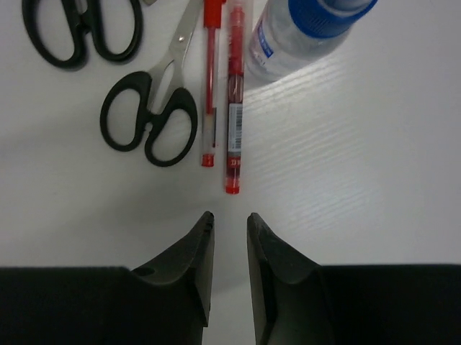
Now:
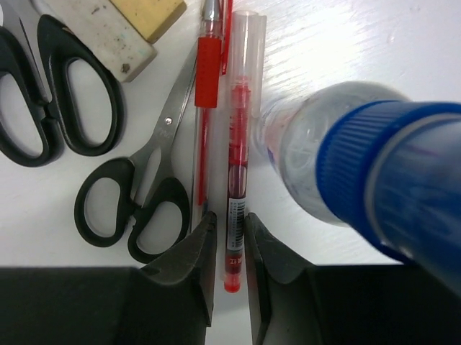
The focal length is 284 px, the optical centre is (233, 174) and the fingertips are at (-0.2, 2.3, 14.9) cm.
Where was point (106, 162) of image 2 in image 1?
[128, 75]
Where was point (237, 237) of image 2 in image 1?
[237, 139]
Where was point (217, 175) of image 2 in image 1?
[220, 87]
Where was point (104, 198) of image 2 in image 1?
[124, 106]
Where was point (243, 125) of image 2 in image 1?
[239, 41]
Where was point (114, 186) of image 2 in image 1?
[135, 96]
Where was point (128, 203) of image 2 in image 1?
[146, 112]
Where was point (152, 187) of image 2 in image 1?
[166, 96]
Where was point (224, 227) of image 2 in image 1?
[225, 132]
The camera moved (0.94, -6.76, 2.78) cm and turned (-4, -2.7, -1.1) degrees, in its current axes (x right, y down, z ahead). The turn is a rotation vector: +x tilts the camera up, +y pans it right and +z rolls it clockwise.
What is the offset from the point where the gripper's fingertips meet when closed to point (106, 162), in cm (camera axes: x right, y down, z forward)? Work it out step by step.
Same point in image 1: (128, 75)
Lens distortion: small
Corrected for the turn = (128, 75) rotated by (4, 2.7, 1.1) degrees = (142, 52)
Shift in y = 52 − 162 = -110 px
Pixels from centre = 52 − 174 = -122 px
Depth = (focal length × move down − pixels from centre × move ahead) ÷ shift = (284 × (-6.76) − (-122) × 2.78) ÷ (-110) = (-1919.84 − (-339.16)) ÷ (-110) = -1580.68 ÷ (-110) = 14.4 cm
Right of the camera = (x − centre x) × depth ÷ focal length = (106 − 233) × 14.4 ÷ 284 = -6.4 cm
Down from the camera = (y − centre y) × depth ÷ focal length = (162 − 174) × 14.4 ÷ 284 = -0.6 cm
From the fingertips = (right, down, depth) − fingertips = (-6.4, -0.6, 14.4) − (-0.2, 2.3, 14.9) = (-6.2, -2.9, -0.5) cm
Between the fingers? no
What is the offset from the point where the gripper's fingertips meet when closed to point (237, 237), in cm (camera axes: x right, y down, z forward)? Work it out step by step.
Same point in image 1: (237, 139)
Lens distortion: small
Corrected for the turn = (237, 139) rotated by (4, 2.7, 1.1) degrees = (251, 119)
Shift in y = 119 − 237 = -118 px
Pixels from centre = 119 − 174 = -55 px
Depth = (focal length × move down − pixels from centre × move ahead) ÷ shift = (284 × (-6.76) − (-55) × 2.78) ÷ (-118) = (-1919.84 − (-152.9)) ÷ (-118) = -1766.94 ÷ (-118) = 15.0 cm
Right of the camera = (x − centre x) × depth ÷ focal length = (237 − 233) × 15.0 ÷ 284 = 0.2 cm
Down from the camera = (y − centre y) × depth ÷ focal length = (237 − 174) × 15.0 ÷ 284 = 3.3 cm
From the fingertips = (right, down, depth) − fingertips = (0.2, 3.3, 15.0) − (-0.2, 2.3, 14.9) = (0.4, 1.0, 0.1) cm
Between the fingers? yes
